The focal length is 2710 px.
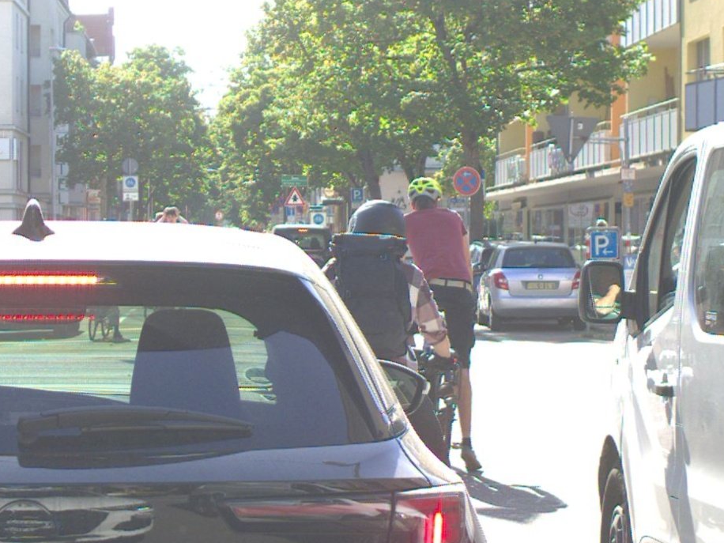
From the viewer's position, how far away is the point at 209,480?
4610 mm

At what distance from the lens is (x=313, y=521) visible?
4602mm

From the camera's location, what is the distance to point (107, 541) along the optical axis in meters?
4.52

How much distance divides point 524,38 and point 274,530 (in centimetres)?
4923

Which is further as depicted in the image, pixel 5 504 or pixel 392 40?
pixel 392 40

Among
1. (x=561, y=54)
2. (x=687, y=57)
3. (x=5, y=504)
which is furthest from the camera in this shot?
(x=687, y=57)

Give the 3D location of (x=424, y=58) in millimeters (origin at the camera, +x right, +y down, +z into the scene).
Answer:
(1396, -4720, 60410)

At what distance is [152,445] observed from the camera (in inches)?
181

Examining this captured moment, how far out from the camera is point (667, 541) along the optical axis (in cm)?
983

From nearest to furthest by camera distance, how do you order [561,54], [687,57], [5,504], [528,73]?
[5,504]
[561,54]
[528,73]
[687,57]

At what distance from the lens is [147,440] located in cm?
469

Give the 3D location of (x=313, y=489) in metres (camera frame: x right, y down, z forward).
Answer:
(-0.08, 0.37, 4.57)

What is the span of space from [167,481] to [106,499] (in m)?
0.14

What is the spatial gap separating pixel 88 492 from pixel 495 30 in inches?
2019

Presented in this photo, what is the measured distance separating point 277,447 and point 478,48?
51.3 m

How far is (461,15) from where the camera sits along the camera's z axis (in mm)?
57529

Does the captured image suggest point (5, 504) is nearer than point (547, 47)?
Yes

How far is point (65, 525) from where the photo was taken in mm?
4533

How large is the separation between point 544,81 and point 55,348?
52.9 meters

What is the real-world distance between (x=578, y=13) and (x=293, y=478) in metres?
52.3

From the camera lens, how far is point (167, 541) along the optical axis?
455 centimetres

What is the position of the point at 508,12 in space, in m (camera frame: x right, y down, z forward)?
(2.81, -4.96, 52.30)

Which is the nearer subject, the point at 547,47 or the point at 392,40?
the point at 547,47
